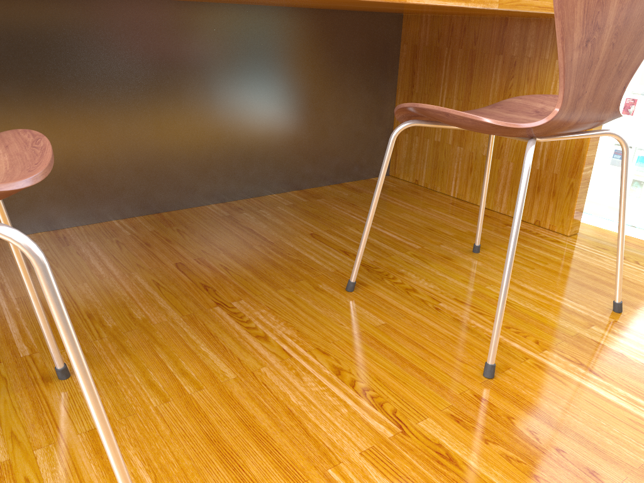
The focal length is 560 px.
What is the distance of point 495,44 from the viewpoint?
160 centimetres

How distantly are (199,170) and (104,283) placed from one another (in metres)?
0.55

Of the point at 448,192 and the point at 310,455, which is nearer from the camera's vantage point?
the point at 310,455

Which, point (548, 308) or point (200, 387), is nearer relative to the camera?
point (200, 387)

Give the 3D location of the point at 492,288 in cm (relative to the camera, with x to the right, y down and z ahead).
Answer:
(37, 10, 121)

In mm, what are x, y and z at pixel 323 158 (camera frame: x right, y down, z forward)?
(5, -276, 1862)

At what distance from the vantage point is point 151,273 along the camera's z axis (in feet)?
3.97

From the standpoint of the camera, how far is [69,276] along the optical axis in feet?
3.87

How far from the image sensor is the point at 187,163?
1.58 m

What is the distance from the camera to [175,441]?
0.74m

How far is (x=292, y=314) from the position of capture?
1.07 m

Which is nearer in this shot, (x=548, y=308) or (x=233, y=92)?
(x=548, y=308)

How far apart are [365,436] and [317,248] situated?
2.21 ft

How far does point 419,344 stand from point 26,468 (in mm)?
621

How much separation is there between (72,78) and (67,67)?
3 cm

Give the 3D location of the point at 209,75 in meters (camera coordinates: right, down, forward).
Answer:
(-0.31, -0.46, 1.53)

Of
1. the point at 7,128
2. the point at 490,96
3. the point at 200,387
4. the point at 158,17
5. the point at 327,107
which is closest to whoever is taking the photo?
the point at 200,387

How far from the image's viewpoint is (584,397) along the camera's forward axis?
0.86 m

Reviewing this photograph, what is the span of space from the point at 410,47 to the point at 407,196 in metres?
0.50

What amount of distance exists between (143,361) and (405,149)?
1.33 m

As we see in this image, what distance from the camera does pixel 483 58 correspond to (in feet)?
5.40

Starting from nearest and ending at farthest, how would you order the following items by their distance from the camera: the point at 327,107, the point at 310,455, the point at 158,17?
the point at 310,455 → the point at 158,17 → the point at 327,107

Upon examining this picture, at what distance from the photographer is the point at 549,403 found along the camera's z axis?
0.85 meters
